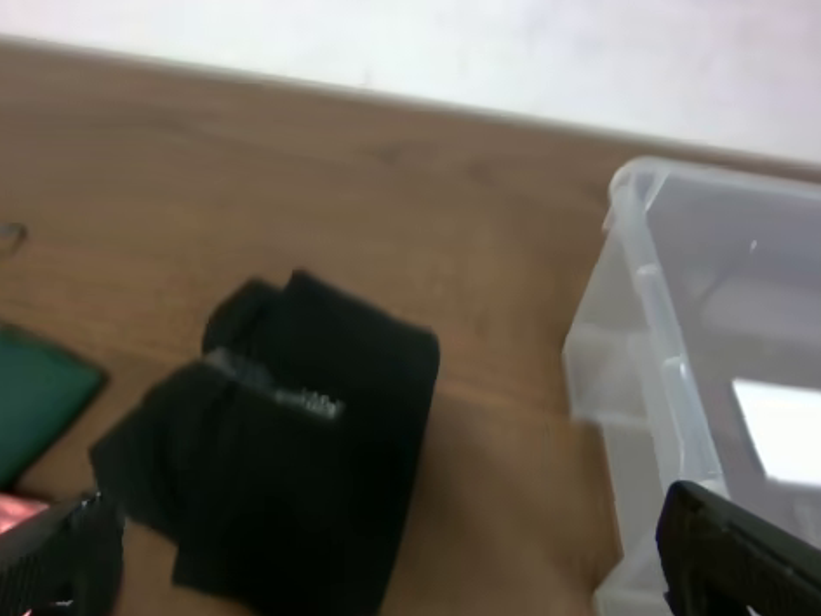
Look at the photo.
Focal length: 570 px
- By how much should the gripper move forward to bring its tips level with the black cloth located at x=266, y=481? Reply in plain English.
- The forward offset of the black cloth from the gripper's fingertips along the gripper's axis is 12.9 centimetres.
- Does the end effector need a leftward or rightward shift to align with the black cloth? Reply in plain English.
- Relative to the end effector, the black cloth falls on the left.
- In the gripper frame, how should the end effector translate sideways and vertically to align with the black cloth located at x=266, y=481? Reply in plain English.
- The sideways and vertical offset from the gripper's axis to the black cloth located at x=266, y=481 is 5.1 centimetres to the left and 11.1 centimetres down.
